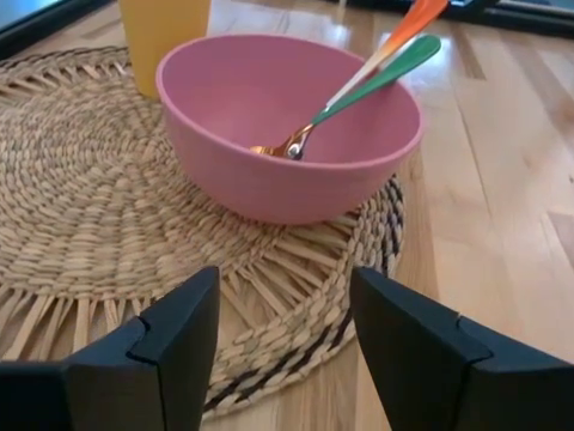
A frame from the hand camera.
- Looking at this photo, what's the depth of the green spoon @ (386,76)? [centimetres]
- I'd estimate 24.4 centimetres.
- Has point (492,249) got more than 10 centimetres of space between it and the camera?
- Yes.
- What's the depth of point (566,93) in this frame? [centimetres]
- I'd estimate 46.4 centimetres.
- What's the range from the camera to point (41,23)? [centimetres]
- Looks like 40.3 centimetres.
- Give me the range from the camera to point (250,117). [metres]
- 0.284 metres or so.
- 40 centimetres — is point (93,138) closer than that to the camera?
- Yes.
